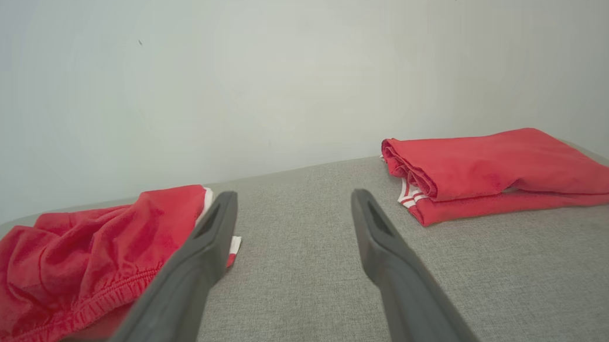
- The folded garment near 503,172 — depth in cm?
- It's 26.2 centimeters away.
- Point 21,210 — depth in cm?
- It's 70.8 centimeters away.
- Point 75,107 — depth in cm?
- It's 59.4 centimeters away.
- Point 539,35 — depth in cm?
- It's 49.9 centimeters away.
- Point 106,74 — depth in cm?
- It's 56.5 centimeters away.
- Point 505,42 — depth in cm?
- It's 50.7 centimeters away.
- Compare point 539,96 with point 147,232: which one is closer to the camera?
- It looks like point 147,232 is nearer.
